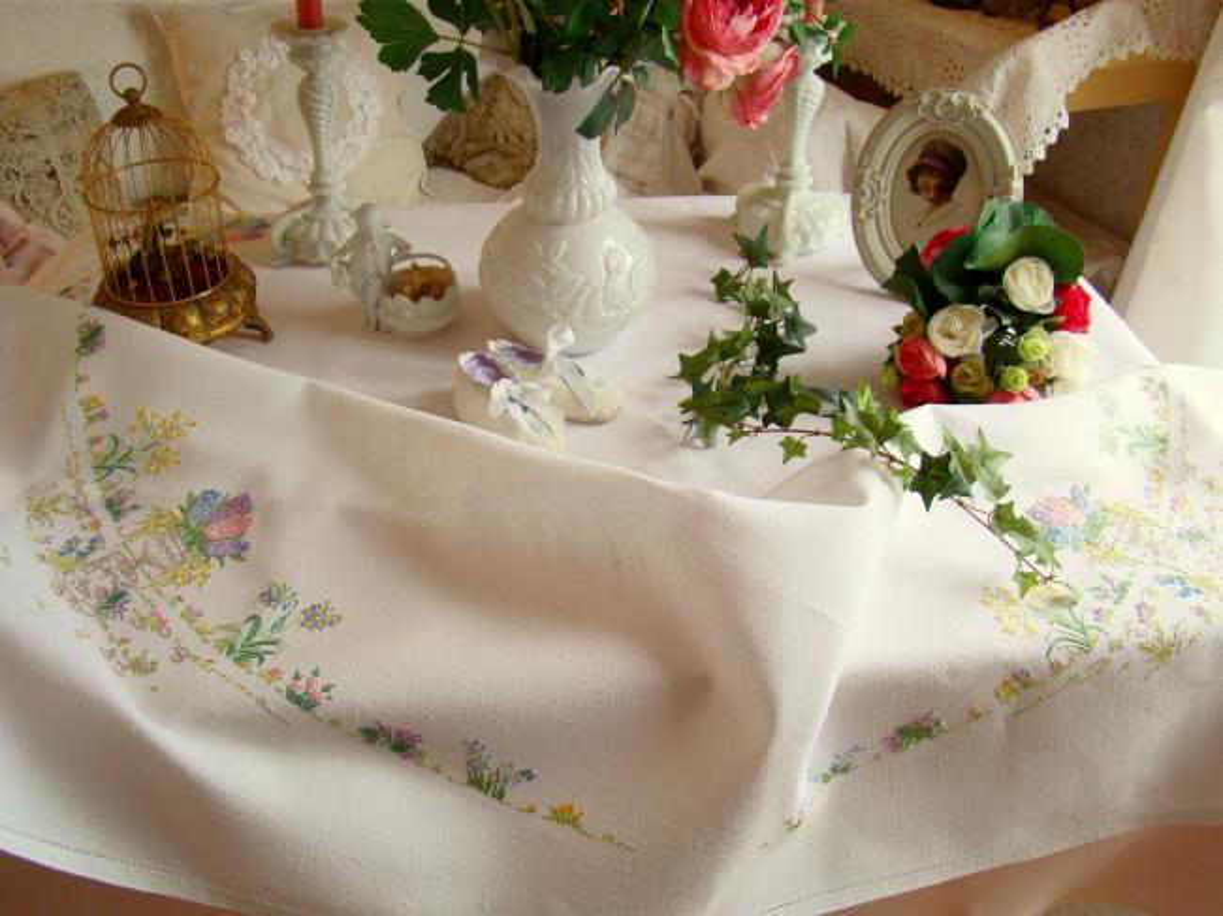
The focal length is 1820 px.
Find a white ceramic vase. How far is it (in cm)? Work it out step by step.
Position in the image: (567, 234)
Edges: (563, 94), (571, 350)
Size in pixels = √((571 - 563)² + (350 - 94)²) = 256 px
Physical size ≈ 20.8 cm
Distance from the camera = focal length × physical size / size in pixels = 1820 × 20.8 / 256 = 147.9 cm
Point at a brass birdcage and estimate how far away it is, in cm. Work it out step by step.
Position in the image: (162, 226)
Edges: (111, 70), (207, 341)
Size in pixels = √((207 - 111)² + (341 - 70)²) = 288 px
Physical size ≈ 24.3 cm
Distance from the camera = focal length × physical size / size in pixels = 1820 × 24.3 / 288 = 153.6 cm
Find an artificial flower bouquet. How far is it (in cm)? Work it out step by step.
Position in the image: (992, 313)
Edges: (896, 390), (1079, 243)
Size in pixels = √((1079 - 896)² + (390 - 243)²) = 235 px
Physical size ≈ 18.5 cm
Distance from the camera = focal length × physical size / size in pixels = 1820 × 18.5 / 235 = 143.3 cm
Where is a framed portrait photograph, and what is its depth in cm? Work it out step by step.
Position in the image: (928, 173)
Edges: (858, 245), (992, 111)
Size in pixels = √((992 - 858)² + (245 - 111)²) = 190 px
Physical size ≈ 16.6 cm
Distance from the camera = focal length × physical size / size in pixels = 1820 × 16.6 / 190 = 159.0 cm
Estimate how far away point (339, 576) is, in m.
1.27
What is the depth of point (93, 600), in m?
1.27
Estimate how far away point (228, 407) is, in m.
1.36
